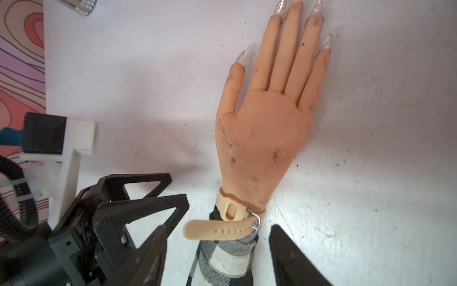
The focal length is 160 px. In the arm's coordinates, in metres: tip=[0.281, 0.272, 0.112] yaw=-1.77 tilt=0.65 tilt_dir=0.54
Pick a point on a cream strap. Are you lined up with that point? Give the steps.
Cream strap: pixel (227, 229)
Going straight down, the gripper lands at: (254, 200)
Gap right in the image ≈ -0.014 m
Gap up in the image ≈ -0.017 m
Image right, in the arm's axes = (cos(yaw), sin(yaw)) = (cos(-1.77), sin(-1.77)) = (-0.198, -0.980)
Image up, in the arm's axes = (-sin(yaw), cos(yaw)) = (0.980, -0.198)
Move = gap right · image right + gap up · image up = -0.014 · (-0.198, -0.980) + (-0.017) · (0.980, -0.198) = (-0.014, 0.017) m
New position = tip + move = (0.281, 0.272) + (-0.014, 0.017) = (0.267, 0.289) m
Distance to move = √((-0.014)² + 0.017²) = 0.022 m
Lined up (within 0.02 m)? 0.022 ≥ 0.02, so no
